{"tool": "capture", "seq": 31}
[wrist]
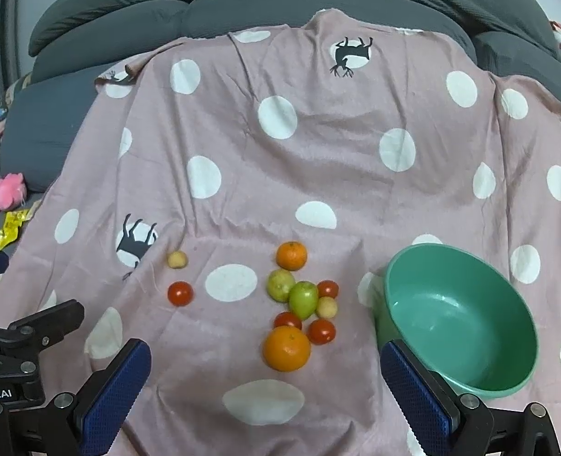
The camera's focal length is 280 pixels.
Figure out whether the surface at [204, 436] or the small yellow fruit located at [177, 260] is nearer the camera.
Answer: surface at [204, 436]
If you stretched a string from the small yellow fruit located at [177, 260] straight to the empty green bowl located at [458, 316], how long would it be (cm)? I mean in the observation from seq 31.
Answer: 39.3
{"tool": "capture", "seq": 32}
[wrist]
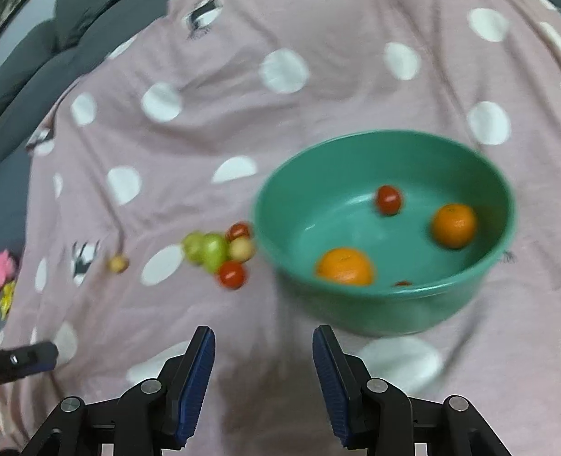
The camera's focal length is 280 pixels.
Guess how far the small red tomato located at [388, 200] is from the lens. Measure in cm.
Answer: 27.4
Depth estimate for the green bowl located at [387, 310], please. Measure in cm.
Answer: 14.7
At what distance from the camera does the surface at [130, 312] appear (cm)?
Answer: 29.3
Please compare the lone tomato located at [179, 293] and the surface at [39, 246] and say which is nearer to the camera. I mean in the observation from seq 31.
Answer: lone tomato located at [179, 293]
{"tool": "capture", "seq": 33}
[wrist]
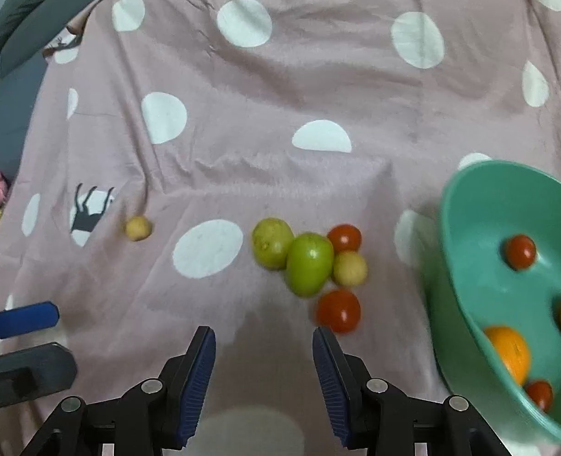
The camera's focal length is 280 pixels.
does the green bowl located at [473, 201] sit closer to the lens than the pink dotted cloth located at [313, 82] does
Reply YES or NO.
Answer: YES
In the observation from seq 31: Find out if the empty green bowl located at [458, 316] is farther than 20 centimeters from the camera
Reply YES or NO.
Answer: YES
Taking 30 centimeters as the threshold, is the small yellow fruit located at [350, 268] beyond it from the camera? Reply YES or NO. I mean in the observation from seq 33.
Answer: NO
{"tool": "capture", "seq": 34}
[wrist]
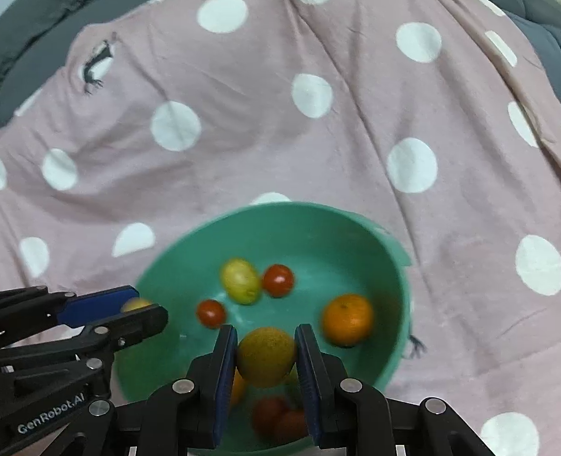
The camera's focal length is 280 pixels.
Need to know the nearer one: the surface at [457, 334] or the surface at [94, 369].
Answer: surface at [94, 369]
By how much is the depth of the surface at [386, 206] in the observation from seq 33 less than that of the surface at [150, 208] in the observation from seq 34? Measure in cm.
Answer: 16.1
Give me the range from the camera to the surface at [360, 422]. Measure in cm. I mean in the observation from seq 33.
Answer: 6.0
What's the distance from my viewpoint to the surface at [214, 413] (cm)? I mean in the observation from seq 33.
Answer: 13.9
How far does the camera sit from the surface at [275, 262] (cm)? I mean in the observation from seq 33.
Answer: 20.5
